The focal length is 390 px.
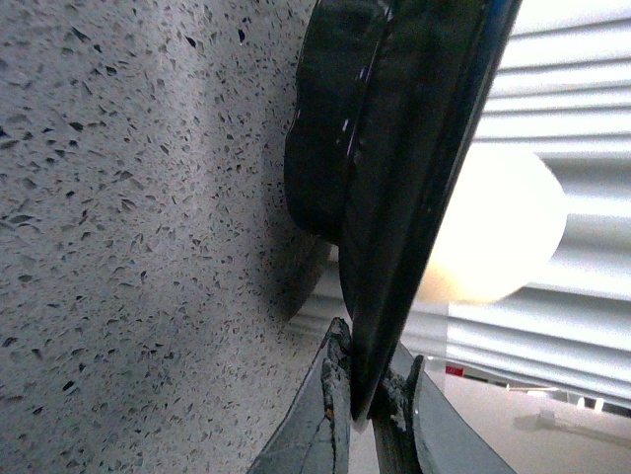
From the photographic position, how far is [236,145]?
129 mm

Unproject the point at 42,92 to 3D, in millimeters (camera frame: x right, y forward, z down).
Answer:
(-53, 75, -29)

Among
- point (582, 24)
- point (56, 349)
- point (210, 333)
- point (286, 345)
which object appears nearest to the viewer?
point (56, 349)

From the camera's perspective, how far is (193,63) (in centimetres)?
11.0

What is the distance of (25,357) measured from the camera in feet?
0.249

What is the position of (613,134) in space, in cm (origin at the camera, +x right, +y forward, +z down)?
(35.1, 45.8, -12.6)

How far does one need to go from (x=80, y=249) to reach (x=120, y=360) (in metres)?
0.030

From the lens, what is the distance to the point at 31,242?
75mm

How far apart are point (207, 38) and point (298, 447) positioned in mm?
110

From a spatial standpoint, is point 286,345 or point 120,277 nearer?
point 120,277

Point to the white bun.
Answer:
[493,232]

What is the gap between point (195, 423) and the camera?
121 mm

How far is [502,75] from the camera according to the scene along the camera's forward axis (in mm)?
497

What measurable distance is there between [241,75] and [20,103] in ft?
0.232

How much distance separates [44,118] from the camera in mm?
76

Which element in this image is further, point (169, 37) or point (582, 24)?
point (582, 24)

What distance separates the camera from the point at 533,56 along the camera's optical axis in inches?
18.54

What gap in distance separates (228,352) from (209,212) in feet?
0.158
